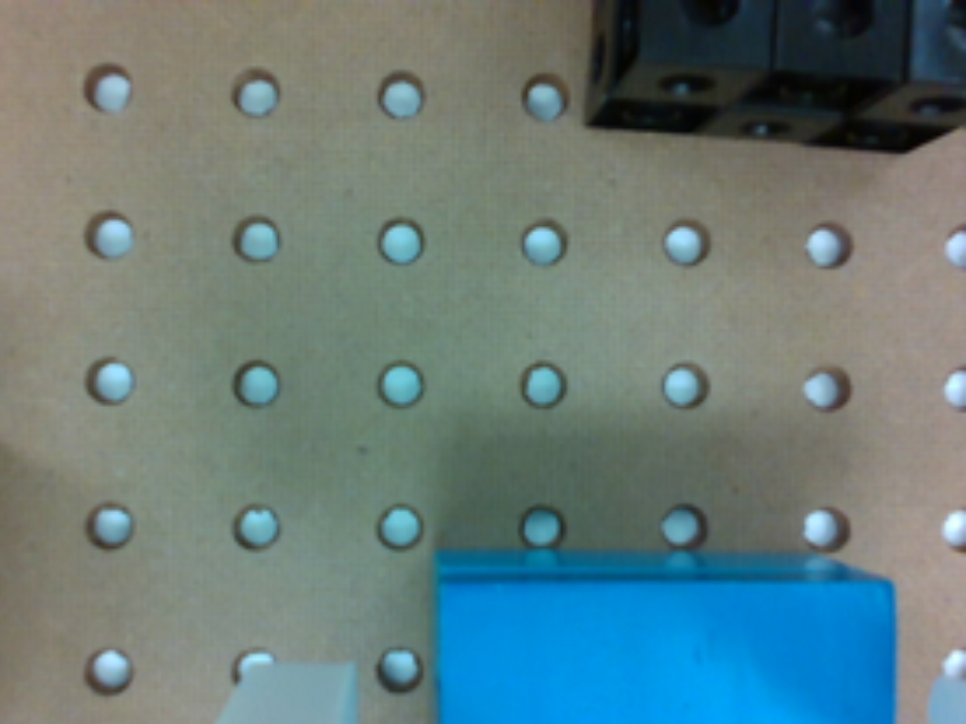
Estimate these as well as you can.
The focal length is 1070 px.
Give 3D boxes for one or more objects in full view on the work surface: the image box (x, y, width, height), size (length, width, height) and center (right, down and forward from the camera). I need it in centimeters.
black block: [700, 105, 140, 38], [1.9, 0.2, 1.9], [4.7, -3.9, 18.9] cm
black block: [816, 119, 136, 35], [1.6, 0.2, 1.5], [6.7, -3.8, 19.2] cm

